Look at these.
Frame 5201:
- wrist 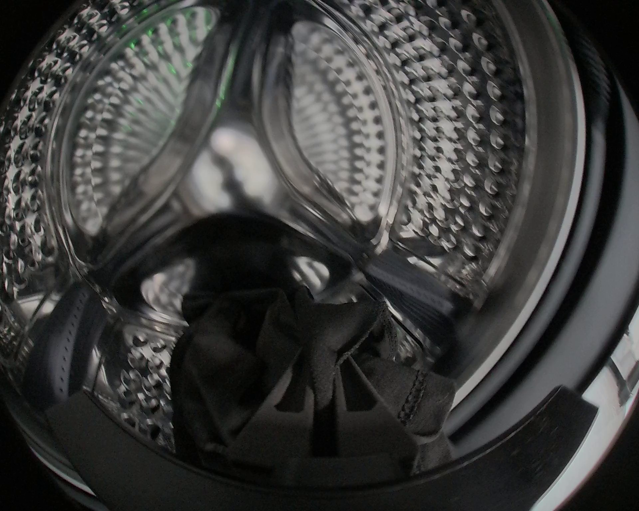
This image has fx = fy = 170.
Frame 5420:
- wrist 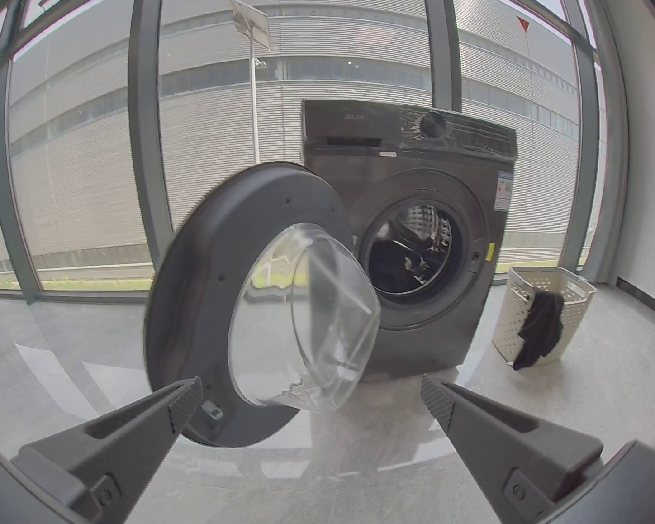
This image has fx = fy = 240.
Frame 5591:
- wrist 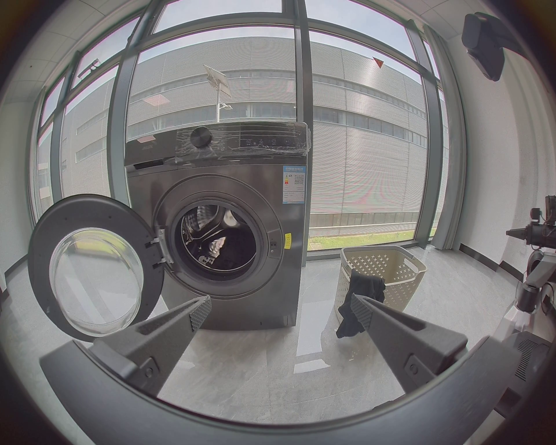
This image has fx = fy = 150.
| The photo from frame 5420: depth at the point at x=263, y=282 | 261 mm |
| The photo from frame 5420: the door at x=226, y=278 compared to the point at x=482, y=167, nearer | the door at x=226, y=278 |
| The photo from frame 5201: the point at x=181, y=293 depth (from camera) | 191 mm |
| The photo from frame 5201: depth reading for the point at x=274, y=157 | 151 mm |
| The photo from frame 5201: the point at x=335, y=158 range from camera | 197 mm |
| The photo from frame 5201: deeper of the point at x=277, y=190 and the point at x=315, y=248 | the point at x=315, y=248 |
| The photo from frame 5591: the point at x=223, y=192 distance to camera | 416 mm |
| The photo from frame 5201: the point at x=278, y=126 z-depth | 139 mm |
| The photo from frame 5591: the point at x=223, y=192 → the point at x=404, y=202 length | 1650 mm |
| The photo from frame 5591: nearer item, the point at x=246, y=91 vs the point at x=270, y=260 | the point at x=270, y=260 |
